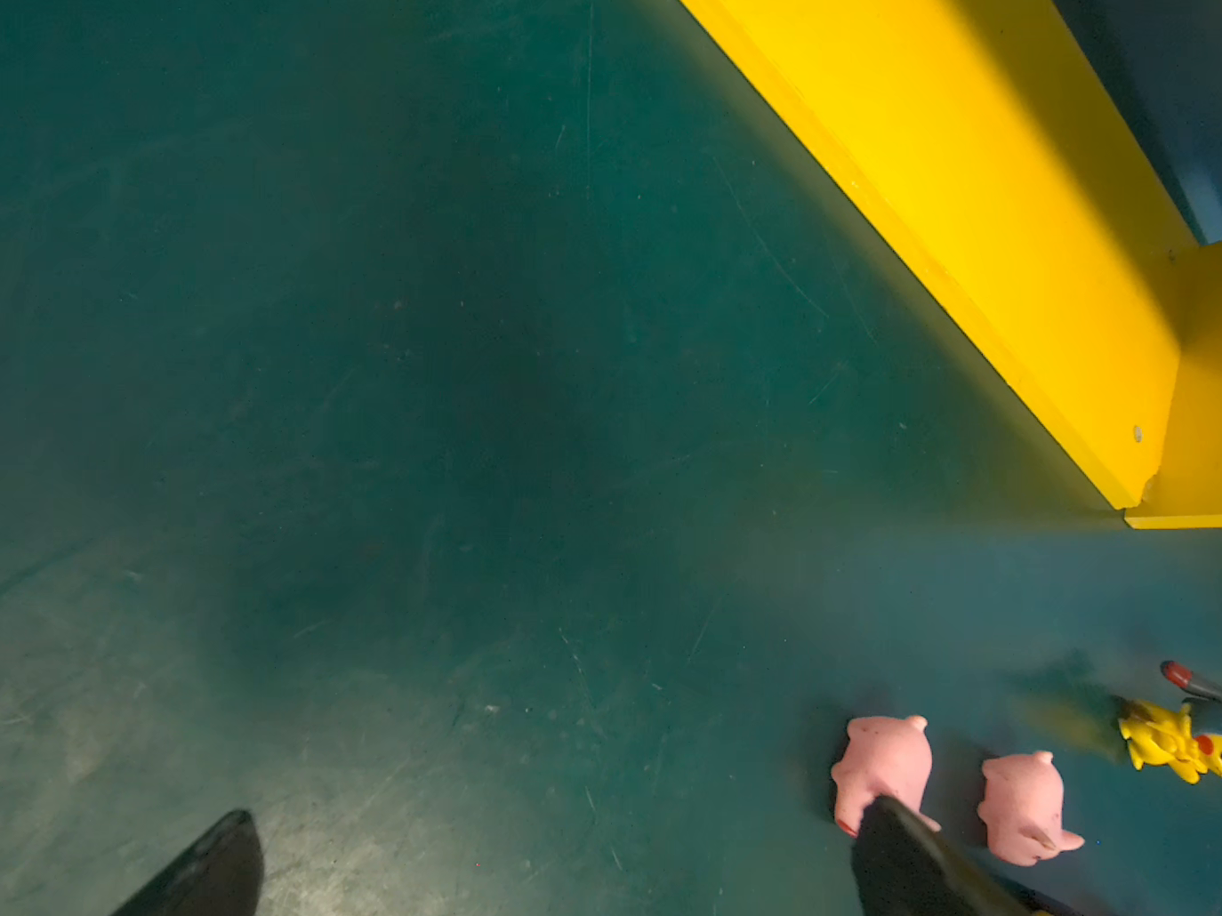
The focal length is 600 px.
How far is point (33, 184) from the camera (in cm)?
14.2
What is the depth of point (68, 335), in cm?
14.3
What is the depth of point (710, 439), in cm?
22.3
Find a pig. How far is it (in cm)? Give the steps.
Pixel: (882, 765)
Edge pixels: (833, 779), (930, 770)
Apparent span = sqrt((930 - 833)^2 + (779 - 770)^2) = 97 px
Real span: about 3.6 cm
Distance = focal length * real span / apparent span = 600 * 3.6 / 97 = 22.3 cm
